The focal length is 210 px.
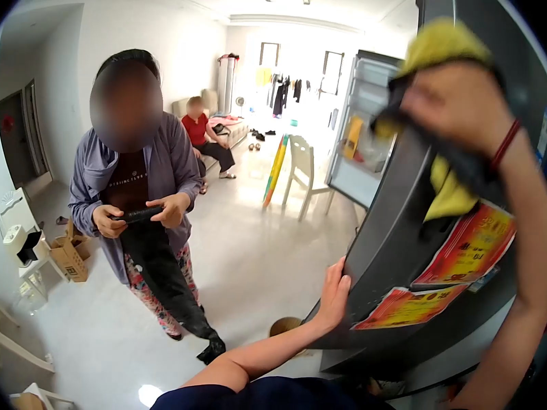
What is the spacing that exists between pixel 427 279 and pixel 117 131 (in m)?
0.801

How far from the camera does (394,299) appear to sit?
35.4 centimetres

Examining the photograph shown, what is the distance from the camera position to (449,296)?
14.20 inches

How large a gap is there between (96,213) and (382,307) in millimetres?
716

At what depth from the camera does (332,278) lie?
0.390 m

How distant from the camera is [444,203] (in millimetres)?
186

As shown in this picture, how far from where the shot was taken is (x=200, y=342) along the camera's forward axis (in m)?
1.159

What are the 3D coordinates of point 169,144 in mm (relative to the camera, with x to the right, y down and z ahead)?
(-350, -208, 632)

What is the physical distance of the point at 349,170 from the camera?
127.9 centimetres

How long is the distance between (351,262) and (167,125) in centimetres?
67.2

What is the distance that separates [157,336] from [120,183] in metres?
1.227

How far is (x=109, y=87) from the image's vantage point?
0.340m

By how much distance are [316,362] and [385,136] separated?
1556mm

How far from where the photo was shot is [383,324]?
1.427ft

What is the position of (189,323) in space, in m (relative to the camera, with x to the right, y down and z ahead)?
(-0.423, 0.606, 0.888)

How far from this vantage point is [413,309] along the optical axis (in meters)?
0.394

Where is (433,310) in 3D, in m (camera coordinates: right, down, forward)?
(0.457, 0.295, 0.409)
